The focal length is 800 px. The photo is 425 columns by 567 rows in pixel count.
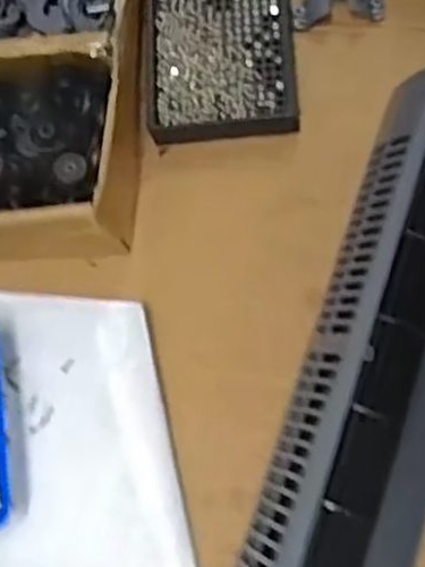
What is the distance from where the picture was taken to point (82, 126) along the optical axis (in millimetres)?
449

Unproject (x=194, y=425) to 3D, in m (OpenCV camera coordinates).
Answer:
(-0.009, 0.075, 0.450)

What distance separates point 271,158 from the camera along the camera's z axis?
477 millimetres

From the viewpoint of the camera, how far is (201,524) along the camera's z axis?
43.2cm

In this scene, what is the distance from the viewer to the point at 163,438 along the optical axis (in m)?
0.44

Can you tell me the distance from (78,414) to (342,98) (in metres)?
0.24

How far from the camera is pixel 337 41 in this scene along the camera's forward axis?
48.0 cm

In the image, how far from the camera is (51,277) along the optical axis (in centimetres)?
47.2

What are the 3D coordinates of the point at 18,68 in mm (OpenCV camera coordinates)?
(-108, -121, 442)

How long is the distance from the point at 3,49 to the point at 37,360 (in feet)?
0.57

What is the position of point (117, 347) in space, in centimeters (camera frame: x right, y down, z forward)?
(-5.1, 3.3, 44.7)

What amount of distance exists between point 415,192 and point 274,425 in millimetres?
149

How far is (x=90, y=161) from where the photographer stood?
451mm

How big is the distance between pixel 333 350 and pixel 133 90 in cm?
17.8

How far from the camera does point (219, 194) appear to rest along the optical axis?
0.47 metres

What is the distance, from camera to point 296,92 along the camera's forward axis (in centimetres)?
47.1

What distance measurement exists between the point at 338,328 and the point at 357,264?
3.3 centimetres
